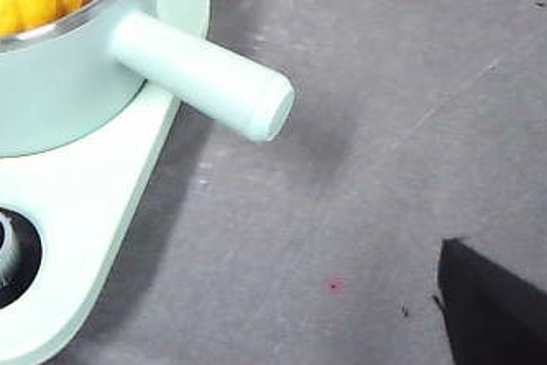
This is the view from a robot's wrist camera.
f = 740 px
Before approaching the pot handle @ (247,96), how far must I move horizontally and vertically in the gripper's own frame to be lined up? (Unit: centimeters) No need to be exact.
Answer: Shift 2 cm right and 4 cm down.
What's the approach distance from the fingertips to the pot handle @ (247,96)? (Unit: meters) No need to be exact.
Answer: 0.18 m or so.
